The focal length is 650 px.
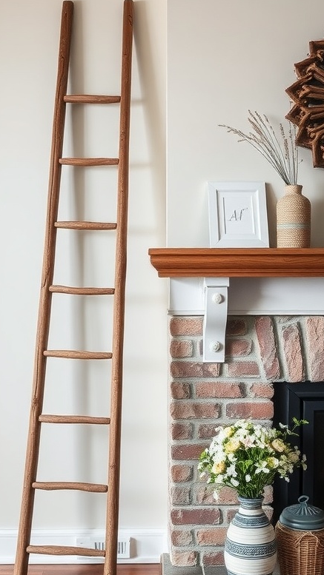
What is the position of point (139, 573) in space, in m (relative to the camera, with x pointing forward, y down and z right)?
(2.56, 1.12, -0.09)

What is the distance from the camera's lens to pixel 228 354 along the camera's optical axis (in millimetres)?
2412

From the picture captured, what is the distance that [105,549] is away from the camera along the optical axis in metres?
2.35

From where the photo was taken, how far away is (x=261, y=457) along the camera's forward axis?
2189 millimetres

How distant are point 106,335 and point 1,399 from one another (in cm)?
51

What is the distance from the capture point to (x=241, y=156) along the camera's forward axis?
2413 mm

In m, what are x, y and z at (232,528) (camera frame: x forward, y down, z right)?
(2.26, 0.84, 0.24)

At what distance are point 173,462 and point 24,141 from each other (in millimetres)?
1397

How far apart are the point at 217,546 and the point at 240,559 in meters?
0.24

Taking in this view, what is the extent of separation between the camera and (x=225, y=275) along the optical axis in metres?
2.29

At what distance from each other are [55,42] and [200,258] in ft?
3.68

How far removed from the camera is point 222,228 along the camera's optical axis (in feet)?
7.73

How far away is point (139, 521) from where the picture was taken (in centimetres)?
268

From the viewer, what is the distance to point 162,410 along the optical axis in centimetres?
267

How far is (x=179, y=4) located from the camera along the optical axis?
2.40 meters

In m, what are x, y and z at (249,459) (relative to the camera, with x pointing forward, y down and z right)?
(2.21, 0.58, 0.30)

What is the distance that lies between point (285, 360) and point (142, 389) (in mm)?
611

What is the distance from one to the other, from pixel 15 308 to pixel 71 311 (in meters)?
0.23
